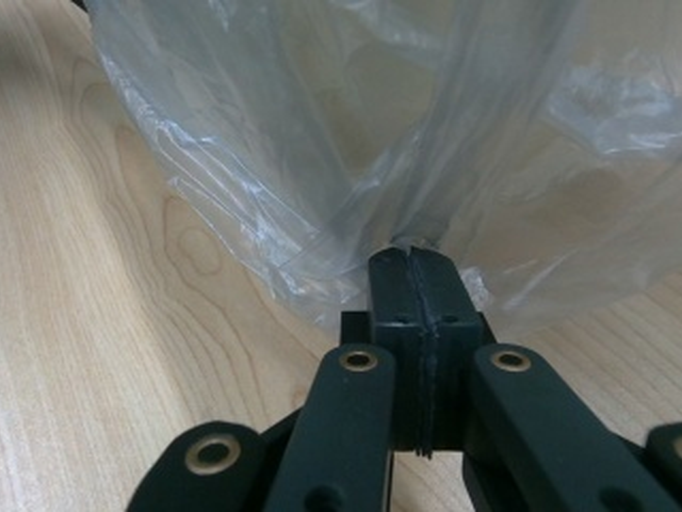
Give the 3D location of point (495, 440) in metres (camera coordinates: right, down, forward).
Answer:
(0.020, 0.024, 0.060)

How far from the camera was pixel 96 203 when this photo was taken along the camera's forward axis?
0.190 metres

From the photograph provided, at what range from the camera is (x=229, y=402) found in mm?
138

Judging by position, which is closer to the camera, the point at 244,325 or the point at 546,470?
the point at 546,470

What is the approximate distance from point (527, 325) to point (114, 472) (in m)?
0.122

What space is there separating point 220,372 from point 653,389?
0.412 ft

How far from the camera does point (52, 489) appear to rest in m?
0.130

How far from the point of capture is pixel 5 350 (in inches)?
6.16

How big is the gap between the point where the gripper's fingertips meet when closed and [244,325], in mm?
62

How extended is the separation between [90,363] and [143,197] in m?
0.069

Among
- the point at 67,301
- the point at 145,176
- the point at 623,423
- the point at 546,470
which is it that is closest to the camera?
the point at 546,470

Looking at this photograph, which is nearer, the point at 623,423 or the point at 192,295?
the point at 623,423

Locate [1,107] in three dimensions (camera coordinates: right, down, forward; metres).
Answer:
(-0.167, -0.073, 0.236)

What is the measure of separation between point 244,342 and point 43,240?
0.315 feet

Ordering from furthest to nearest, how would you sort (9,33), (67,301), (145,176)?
1. (9,33)
2. (145,176)
3. (67,301)

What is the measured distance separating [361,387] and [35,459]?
0.121 m

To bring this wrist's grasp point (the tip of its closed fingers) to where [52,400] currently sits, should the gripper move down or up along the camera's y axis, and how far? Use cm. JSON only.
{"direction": "down", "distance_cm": 3.7}

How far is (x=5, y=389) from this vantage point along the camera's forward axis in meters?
0.149

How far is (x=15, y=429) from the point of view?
0.141 m

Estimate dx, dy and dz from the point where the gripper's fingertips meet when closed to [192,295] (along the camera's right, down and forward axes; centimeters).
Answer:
(-6.5, 0.7, 4.8)

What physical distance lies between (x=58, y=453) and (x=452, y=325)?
4.84 inches

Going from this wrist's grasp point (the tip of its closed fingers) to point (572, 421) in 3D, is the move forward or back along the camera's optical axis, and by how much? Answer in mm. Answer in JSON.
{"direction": "back", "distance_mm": 57}

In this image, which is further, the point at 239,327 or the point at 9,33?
the point at 9,33

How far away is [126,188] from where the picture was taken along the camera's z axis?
19.3cm

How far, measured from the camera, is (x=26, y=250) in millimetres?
180

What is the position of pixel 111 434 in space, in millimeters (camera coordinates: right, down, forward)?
(-66, 51, 136)

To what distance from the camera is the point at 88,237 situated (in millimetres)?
180
